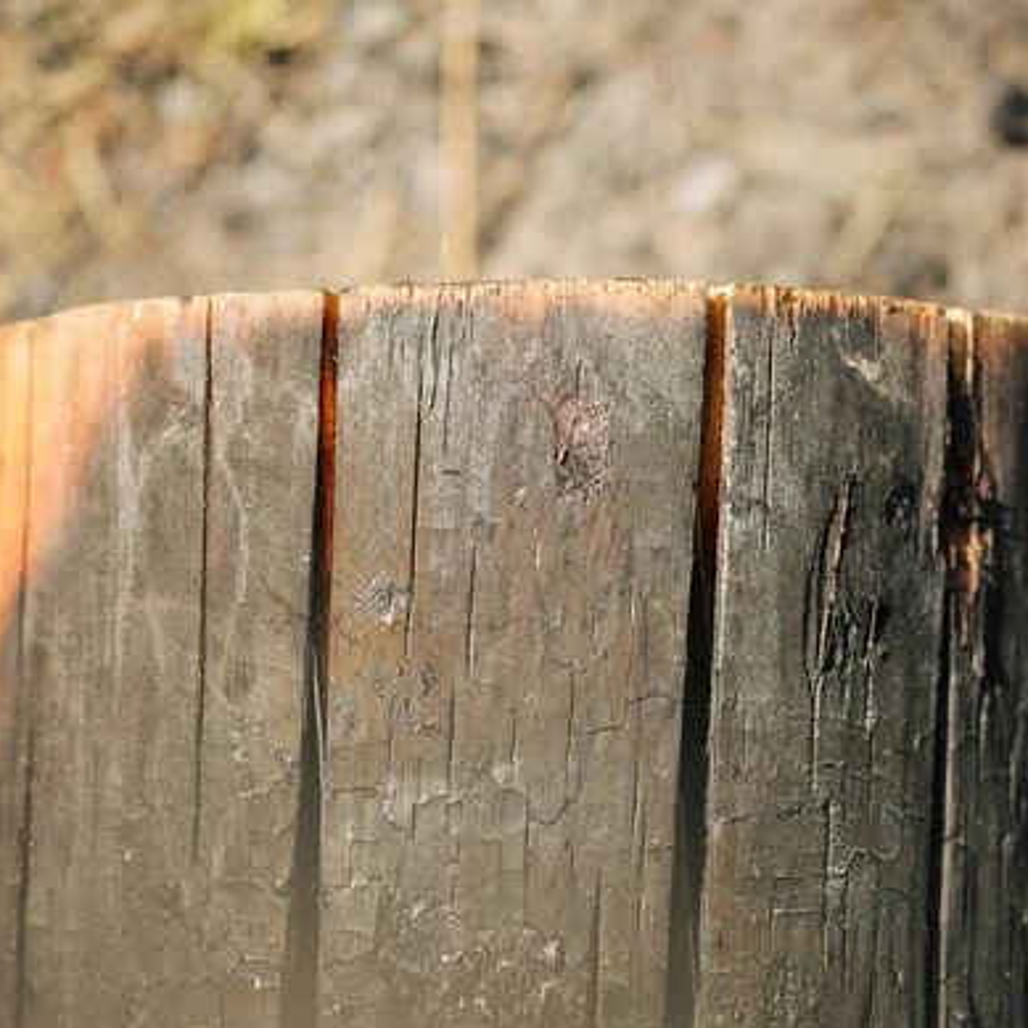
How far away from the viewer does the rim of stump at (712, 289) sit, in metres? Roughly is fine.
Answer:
In camera coordinates, the rim of stump at (712, 289) has a depth of 0.40 metres.
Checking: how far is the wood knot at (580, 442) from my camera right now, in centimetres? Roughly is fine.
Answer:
Relative to the camera, the wood knot at (580, 442) sits at a depth of 40 centimetres.
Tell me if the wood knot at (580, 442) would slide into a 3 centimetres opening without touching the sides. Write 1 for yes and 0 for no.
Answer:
1
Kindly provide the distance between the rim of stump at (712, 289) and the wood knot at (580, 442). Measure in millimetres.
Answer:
The distance of the rim of stump at (712, 289) from the wood knot at (580, 442) is about 43 millimetres.
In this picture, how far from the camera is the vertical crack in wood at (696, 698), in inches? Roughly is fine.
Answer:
From the viewpoint of this photo, the vertical crack in wood at (696, 698) is 16 inches away.
